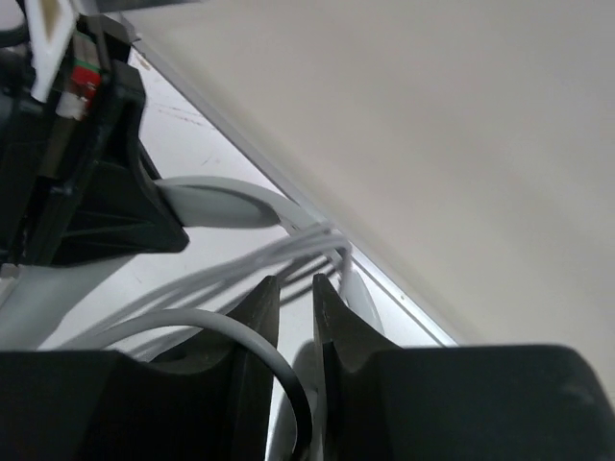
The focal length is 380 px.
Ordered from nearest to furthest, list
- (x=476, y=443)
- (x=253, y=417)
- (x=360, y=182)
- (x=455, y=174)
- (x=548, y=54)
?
(x=476, y=443), (x=253, y=417), (x=548, y=54), (x=455, y=174), (x=360, y=182)

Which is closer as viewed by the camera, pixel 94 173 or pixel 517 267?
pixel 94 173

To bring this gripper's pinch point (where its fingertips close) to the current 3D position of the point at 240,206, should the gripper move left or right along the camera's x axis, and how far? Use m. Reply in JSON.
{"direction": "left", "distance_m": 0.030}

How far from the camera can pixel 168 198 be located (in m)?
0.196

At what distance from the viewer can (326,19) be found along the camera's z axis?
469 millimetres

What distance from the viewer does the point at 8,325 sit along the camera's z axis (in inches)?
6.98

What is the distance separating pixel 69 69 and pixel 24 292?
116mm

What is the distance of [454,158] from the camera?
0.466 m

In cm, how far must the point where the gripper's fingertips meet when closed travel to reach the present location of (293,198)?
52.7

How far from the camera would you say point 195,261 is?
0.558 meters

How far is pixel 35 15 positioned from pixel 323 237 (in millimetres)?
126

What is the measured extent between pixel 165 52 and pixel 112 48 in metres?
0.668

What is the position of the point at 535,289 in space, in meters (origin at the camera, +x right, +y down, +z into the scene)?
(0.297, 0.074, 0.494)

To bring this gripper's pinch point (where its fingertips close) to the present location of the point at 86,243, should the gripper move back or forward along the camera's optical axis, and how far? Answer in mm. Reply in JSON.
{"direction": "forward", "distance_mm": 36}

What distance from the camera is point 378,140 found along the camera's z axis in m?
0.523

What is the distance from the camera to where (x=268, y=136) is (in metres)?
0.673

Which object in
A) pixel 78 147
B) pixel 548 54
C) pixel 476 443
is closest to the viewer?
pixel 476 443

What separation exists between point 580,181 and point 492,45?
0.546 feet

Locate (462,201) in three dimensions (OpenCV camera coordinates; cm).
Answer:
(19.9, -4.2, 49.1)

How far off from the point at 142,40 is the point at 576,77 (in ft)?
2.407

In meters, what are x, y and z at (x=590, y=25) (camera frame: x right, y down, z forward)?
(0.237, -0.175, 0.317)

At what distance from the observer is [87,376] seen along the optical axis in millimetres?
33

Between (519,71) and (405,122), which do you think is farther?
(405,122)

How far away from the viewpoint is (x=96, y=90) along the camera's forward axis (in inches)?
4.96

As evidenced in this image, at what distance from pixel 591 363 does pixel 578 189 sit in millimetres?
263

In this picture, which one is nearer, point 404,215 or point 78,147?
point 78,147

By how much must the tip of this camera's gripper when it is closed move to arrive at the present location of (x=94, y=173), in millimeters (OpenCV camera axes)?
(-83, -44, 6)
